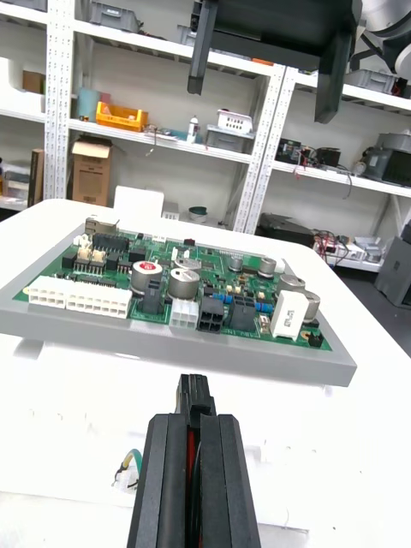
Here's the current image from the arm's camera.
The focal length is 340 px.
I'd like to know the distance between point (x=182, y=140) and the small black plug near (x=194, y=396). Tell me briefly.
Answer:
About 2502 millimeters, straight-line.
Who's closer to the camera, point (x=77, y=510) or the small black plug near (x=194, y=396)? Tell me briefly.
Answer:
The closer one is the small black plug near (x=194, y=396).
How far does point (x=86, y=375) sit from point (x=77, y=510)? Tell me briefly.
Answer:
Best guess: 107 millimeters.
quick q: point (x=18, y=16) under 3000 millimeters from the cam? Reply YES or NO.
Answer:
YES
